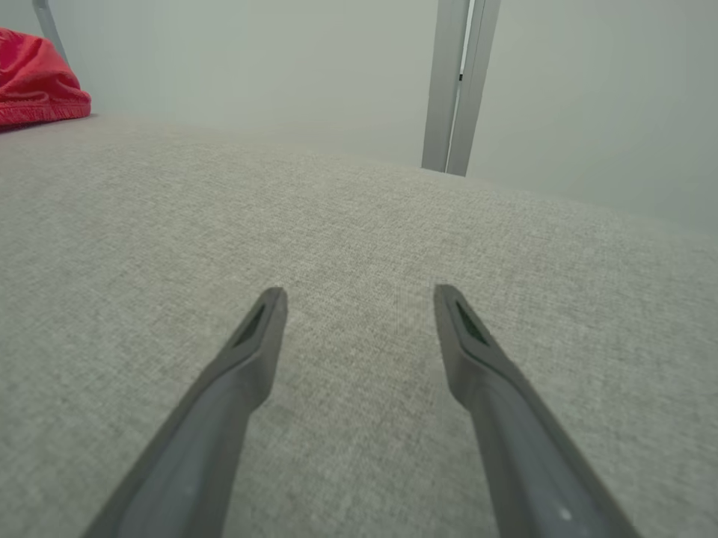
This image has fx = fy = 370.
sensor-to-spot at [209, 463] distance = 6cm.
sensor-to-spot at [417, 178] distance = 22cm.
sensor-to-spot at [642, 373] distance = 11cm.
